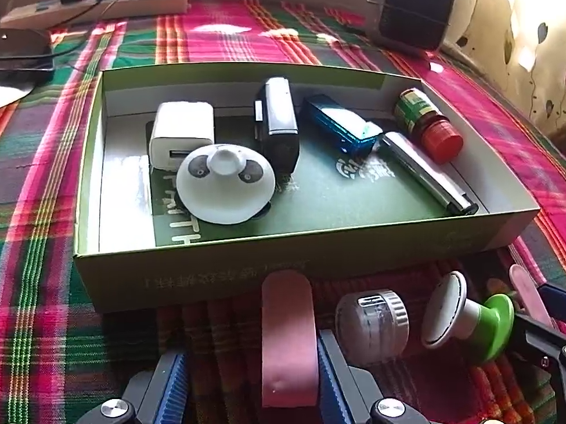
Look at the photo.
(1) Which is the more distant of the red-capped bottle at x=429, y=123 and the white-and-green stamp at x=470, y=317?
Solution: the red-capped bottle
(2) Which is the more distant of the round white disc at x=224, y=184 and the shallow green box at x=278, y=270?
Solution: the round white disc
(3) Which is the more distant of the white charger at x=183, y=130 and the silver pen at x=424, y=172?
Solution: the silver pen
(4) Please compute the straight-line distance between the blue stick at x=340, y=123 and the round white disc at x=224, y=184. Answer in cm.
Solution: ~9.8 cm
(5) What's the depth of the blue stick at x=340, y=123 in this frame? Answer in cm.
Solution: ~20.8 cm
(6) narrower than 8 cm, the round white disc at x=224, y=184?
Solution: yes
